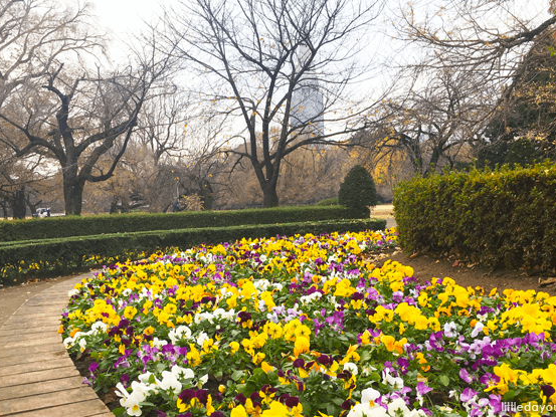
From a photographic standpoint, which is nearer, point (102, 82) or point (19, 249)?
point (19, 249)

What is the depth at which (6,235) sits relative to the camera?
34.5ft

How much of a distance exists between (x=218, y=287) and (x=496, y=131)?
13.5 meters

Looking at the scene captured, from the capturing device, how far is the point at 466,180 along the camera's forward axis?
507 cm

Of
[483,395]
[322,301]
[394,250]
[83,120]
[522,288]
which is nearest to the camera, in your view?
[483,395]

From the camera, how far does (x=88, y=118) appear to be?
17.6m

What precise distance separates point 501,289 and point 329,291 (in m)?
2.21

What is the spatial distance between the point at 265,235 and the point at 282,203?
805 inches

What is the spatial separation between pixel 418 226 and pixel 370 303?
3106 mm

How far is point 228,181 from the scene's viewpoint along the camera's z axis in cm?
2660

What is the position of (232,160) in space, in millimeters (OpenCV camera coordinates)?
(-3480, -3695, 31311)

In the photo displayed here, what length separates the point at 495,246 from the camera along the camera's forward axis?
15.3ft

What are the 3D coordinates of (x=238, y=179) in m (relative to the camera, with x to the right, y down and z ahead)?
(-2.90, -2.15, 30.14)

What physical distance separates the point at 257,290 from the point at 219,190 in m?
25.8

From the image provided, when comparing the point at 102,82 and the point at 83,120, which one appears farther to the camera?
the point at 83,120

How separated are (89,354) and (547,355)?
100 inches

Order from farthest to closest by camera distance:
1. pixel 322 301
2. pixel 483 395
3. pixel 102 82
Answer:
pixel 102 82 → pixel 322 301 → pixel 483 395

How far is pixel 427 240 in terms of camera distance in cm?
572

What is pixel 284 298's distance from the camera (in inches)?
126

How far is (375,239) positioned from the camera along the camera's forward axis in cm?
683

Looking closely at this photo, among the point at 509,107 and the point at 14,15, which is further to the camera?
the point at 14,15

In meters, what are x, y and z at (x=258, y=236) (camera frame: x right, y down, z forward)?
(-0.50, 0.72, 10.50)

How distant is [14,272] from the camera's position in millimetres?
7518
